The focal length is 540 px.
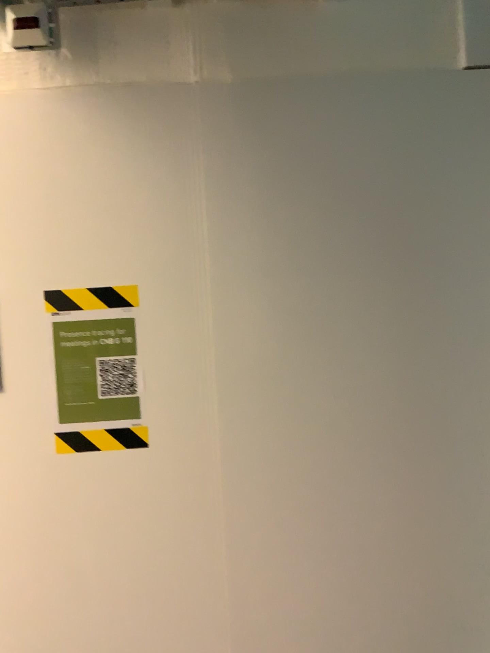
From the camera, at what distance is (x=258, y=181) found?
1208 mm

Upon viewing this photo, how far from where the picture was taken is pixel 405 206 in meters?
1.20

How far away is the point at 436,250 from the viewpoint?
121 cm

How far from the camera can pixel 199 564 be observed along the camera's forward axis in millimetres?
1240

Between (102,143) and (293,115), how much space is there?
16.9 inches

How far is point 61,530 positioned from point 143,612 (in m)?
0.26

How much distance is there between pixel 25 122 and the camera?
1.21 meters

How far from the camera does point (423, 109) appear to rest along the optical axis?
1196 mm

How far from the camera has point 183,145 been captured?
1204mm

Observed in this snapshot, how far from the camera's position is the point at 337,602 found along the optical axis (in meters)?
1.24

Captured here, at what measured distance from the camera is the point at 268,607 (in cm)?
124

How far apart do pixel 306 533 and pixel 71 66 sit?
46.6 inches

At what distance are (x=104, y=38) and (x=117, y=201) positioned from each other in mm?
372

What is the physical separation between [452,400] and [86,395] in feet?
2.69

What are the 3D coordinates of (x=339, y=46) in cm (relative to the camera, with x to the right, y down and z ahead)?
(21, -61, 121)

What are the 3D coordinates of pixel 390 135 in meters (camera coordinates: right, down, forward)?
(0.32, -0.41, 1.20)

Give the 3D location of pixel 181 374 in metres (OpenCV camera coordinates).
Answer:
(-0.14, 0.13, 1.23)

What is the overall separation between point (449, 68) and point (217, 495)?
3.56 ft
